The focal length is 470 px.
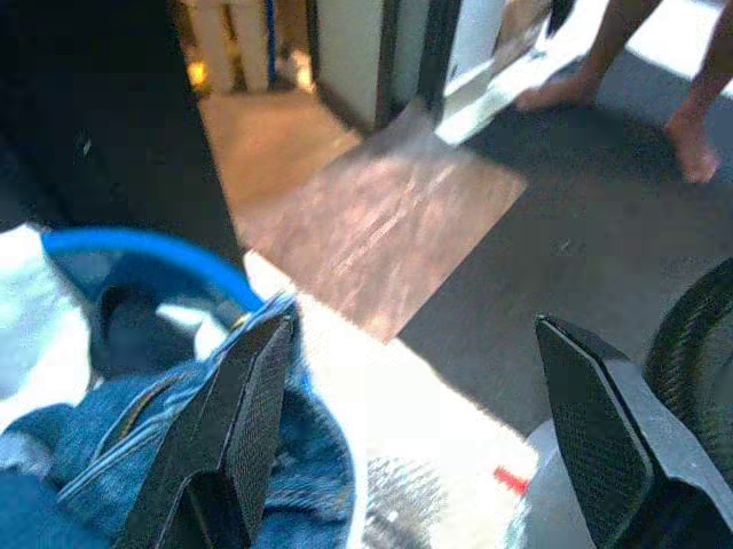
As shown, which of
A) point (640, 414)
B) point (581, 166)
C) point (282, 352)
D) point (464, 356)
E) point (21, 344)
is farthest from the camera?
point (581, 166)

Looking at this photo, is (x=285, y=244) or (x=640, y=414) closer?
(x=640, y=414)

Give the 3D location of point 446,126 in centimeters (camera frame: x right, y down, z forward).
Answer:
(18.4, -32.9, 107.8)

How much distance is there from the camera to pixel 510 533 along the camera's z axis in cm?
43.6

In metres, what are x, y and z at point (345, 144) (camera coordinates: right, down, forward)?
(-0.049, -0.274, 1.032)

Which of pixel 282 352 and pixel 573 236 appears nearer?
pixel 282 352

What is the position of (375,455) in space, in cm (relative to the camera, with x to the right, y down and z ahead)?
(0.8, 19.8, 48.6)

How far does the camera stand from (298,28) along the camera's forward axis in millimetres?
1183

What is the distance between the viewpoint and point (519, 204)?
0.953 m

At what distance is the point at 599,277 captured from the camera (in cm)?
85.5

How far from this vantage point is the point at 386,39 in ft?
2.872

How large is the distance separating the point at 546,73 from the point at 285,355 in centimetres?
131.3

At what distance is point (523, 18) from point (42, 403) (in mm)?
1240

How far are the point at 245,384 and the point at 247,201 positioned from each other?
90.9 cm

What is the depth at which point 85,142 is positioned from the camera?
1.047 feet

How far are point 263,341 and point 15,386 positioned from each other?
11.04 inches

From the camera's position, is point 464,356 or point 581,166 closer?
point 464,356

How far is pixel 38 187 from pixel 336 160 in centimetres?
72.0

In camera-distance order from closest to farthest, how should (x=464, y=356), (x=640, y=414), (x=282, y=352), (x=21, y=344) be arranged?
1. (x=640, y=414)
2. (x=282, y=352)
3. (x=21, y=344)
4. (x=464, y=356)

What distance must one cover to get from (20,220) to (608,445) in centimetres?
36.5

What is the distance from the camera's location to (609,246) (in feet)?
2.942

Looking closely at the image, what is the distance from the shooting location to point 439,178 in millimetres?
984

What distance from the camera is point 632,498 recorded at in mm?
70
